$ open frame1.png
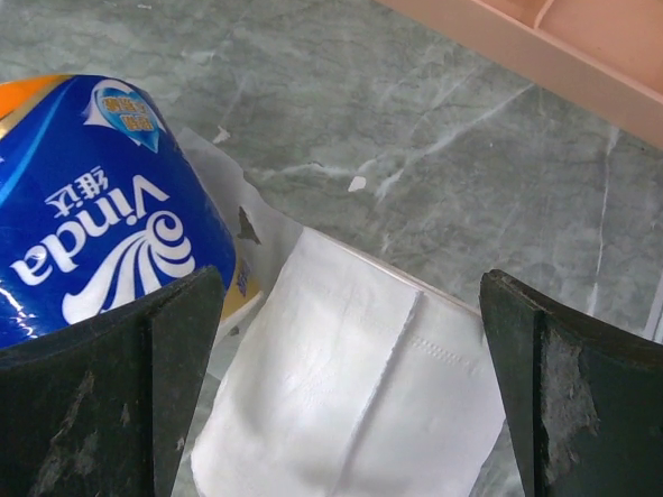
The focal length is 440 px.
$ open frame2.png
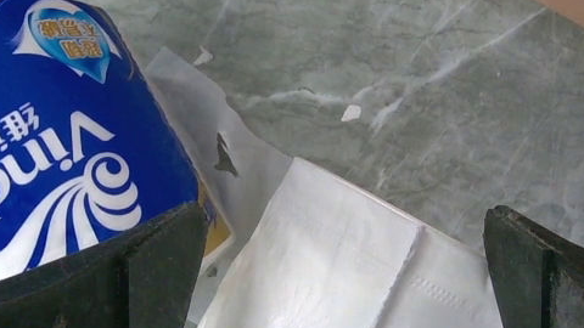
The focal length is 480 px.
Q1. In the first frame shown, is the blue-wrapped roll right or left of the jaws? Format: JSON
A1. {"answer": "left"}

